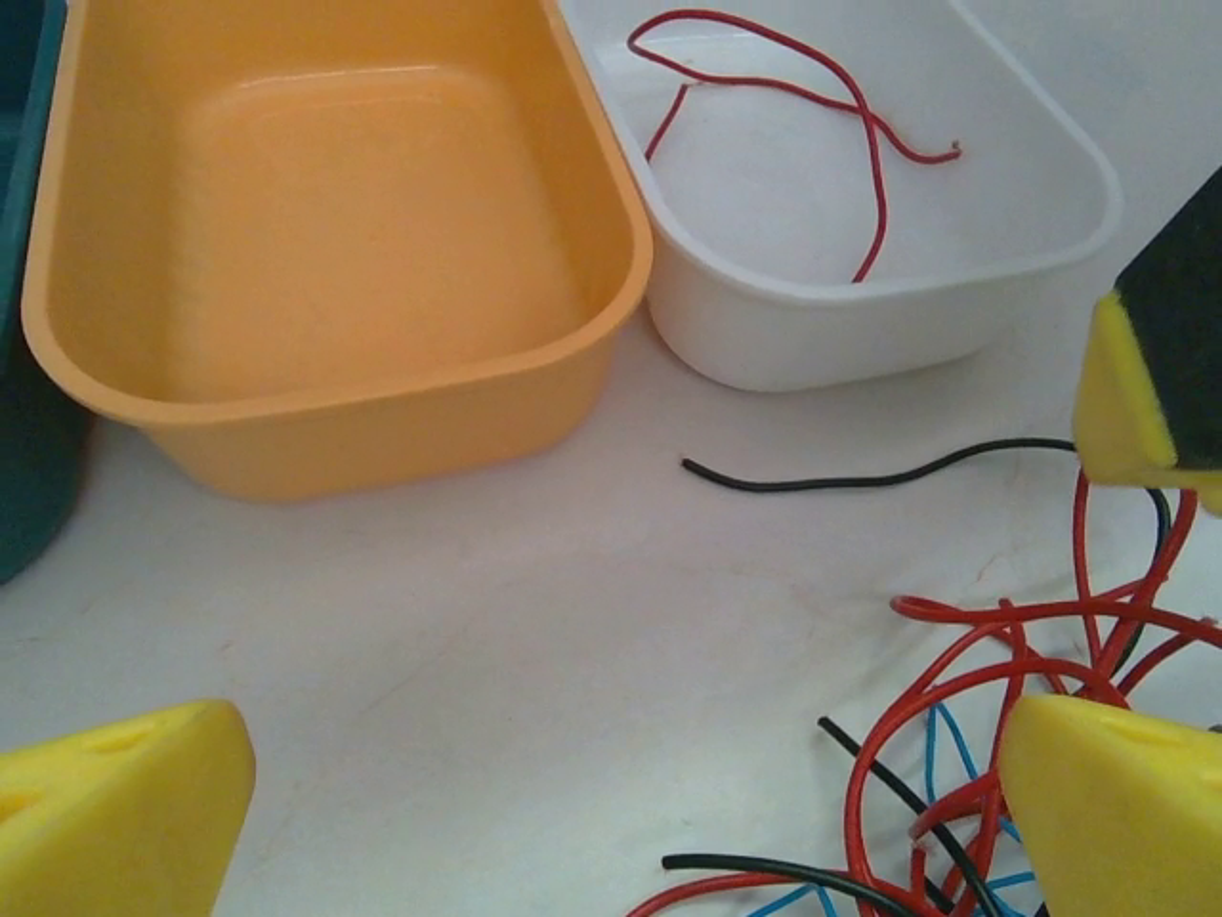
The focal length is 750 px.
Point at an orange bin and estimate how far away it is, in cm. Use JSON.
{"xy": [340, 247], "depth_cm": 28.8}
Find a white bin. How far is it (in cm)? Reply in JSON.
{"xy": [757, 191], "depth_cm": 32.5}
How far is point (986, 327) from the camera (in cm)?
25.3
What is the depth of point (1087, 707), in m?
0.085
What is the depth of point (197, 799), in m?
0.084
